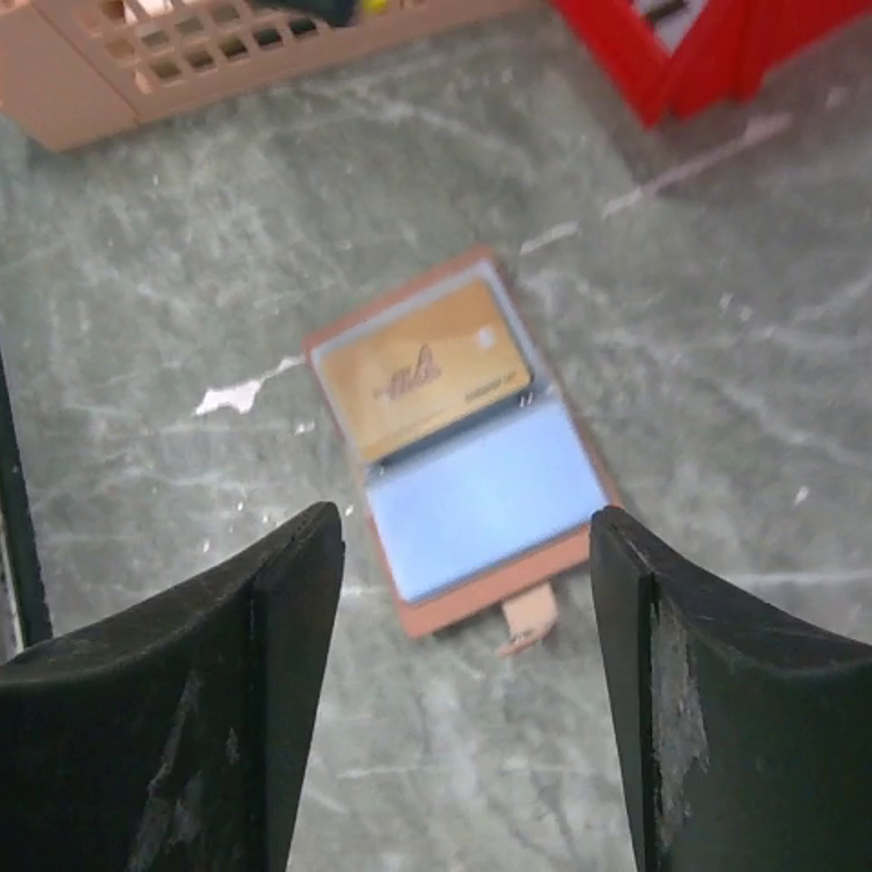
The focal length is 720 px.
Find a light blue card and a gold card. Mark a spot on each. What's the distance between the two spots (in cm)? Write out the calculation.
Light blue card: at (513, 482), depth ≈ 30.8 cm
Gold card: at (436, 364), depth ≈ 32.5 cm
Offset in the image plane ≈ 6.2 cm
Depth offset = 32.5 - 30.8 = 1.7 cm
Distance = sqrt(offset in the image plane^2 + depth offset^2) = sqrt(6.2^2 + 1.7^2) = 6.4 cm
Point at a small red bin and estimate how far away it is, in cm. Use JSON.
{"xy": [731, 40], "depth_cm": 30.6}
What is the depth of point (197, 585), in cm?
10.1
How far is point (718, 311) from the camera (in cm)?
32.4
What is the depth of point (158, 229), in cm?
40.2
